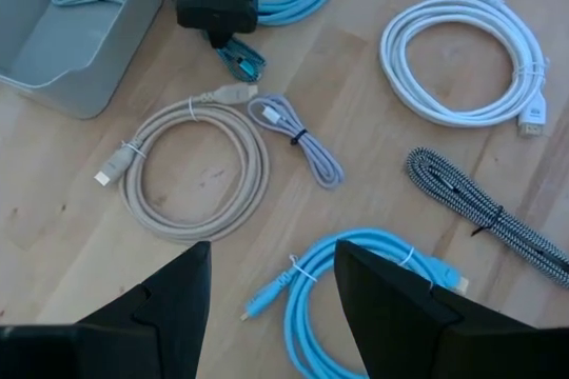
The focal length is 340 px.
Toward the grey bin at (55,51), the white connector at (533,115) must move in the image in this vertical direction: up.
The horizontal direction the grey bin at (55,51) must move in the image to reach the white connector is right.
